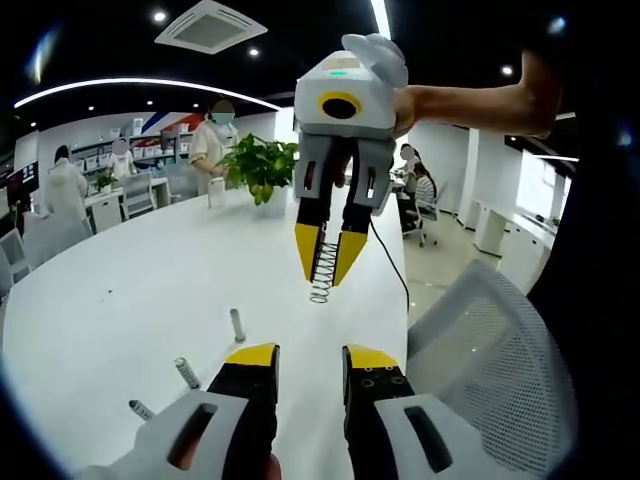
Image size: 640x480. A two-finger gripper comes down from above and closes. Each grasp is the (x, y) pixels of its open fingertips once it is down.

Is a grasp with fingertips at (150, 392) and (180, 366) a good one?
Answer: No

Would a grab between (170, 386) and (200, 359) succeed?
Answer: Yes

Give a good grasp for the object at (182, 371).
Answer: [[179, 395], [194, 356]]

